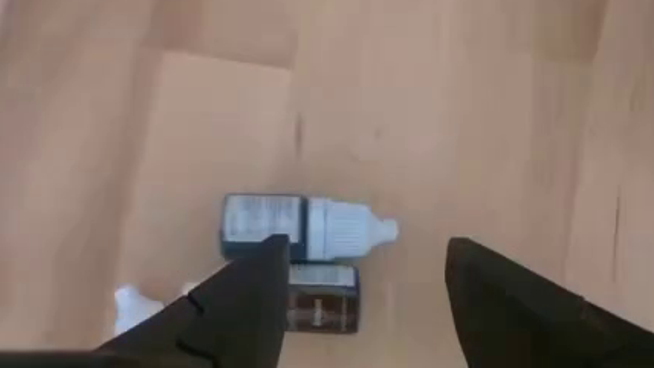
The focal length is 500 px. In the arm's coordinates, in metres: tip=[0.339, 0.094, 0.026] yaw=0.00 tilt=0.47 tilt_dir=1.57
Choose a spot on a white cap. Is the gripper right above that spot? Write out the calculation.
White cap: at (347, 229)
Going straight down, the gripper lands at: (368, 247)
Gap right in the image ≈ -0.006 m
Gap up in the image ≈ 0.005 m
Image right, in the arm's axes = (cos(yaw), sin(yaw)) = (cos(0.00), sin(0.00)) = (1.000, 0.000)
Image up, in the arm's axes = (-sin(yaw), cos(yaw)) = (0.000, 1.000)
Move = gap right * image right + gap up * image up = -0.006 * (1.000, 0.000) + 0.005 * (0.000, 1.000) = (-0.006, 0.005) m
Goal = tip + move = (0.339, 0.094) + (-0.006, 0.005) = (0.333, 0.099) m
Distance to move = sqrt((-0.006)^2 + 0.005^2) = 0.008 m
Lined up (within 0.02 m)? 0.008 < 0.02, so yes
